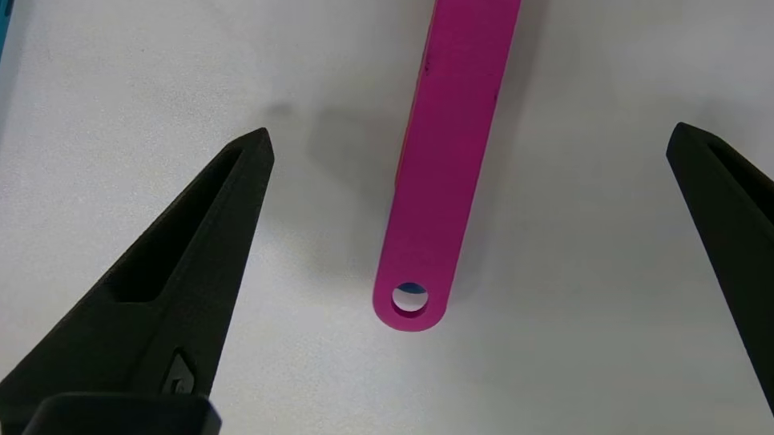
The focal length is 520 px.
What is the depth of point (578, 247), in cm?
14.5
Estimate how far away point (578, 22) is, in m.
0.136
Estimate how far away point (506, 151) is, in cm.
14.0
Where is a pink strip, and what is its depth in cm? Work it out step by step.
Location: (470, 32)
Edges: (417, 87), (495, 105)
Span in pixels = sqrt((495 - 417)^2 + (105 - 87)^2) = 80 px
True span ≈ 1.9 cm
Depth = focal length * true span / span in pixels = 520 * 1.9 / 80 = 12.3 cm
